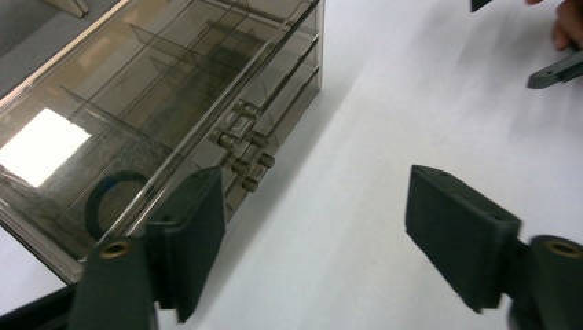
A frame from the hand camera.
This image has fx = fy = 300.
At what distance from the camera does the spot at (336, 123) appear, in inches? No need to be exact. Return JSON. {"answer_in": 11}
Which is farther out, the spot at (483, 219) or the spot at (454, 138)? Return JSON. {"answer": "spot at (454, 138)"}
How far from the camera would you say the spot at (457, 239) is, in inches? No need to be exact. Return JSON. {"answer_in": 3}
I'd like to know which is nearer the camera: the spot at (547, 131) or the spot at (59, 250). Return JSON. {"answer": "spot at (59, 250)"}
At what distance from the camera does the spot at (490, 157) appear, in inches? No need to be exact. Return JSON. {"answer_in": 10}
